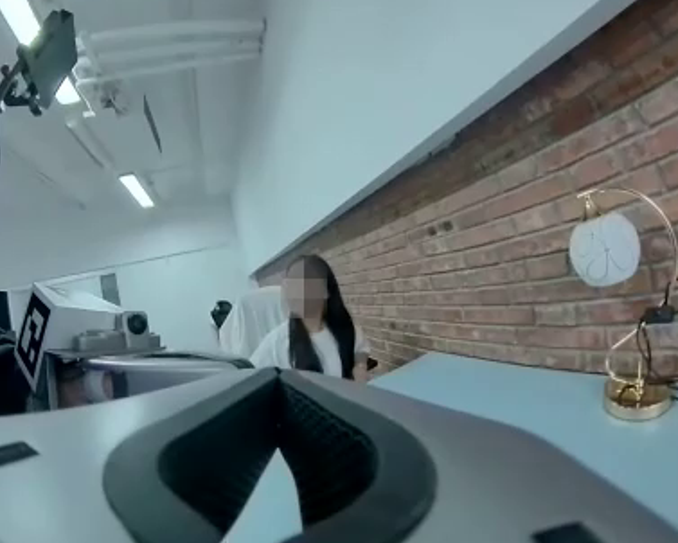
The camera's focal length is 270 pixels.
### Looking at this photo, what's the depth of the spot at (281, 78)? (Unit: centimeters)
140.5 centimeters

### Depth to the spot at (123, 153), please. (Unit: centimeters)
214.2 centimeters

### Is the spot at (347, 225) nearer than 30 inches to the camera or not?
no

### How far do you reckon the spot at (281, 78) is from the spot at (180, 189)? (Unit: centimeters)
346.9 centimeters

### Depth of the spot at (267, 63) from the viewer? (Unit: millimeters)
1544 millimeters

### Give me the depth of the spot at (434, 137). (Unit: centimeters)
70.5 centimeters

